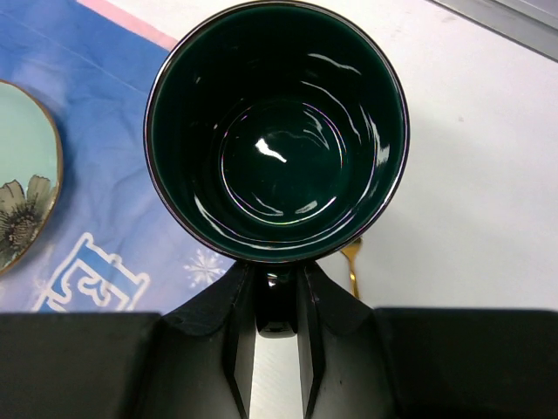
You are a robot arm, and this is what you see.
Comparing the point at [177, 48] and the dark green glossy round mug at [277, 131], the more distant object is the dark green glossy round mug at [277, 131].
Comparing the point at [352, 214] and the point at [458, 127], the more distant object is the point at [458, 127].
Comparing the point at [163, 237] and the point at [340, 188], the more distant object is the point at [163, 237].
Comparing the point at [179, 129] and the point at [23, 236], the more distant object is the point at [23, 236].
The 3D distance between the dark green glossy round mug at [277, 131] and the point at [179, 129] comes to 2 inches.
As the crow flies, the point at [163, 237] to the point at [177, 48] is 8 inches.
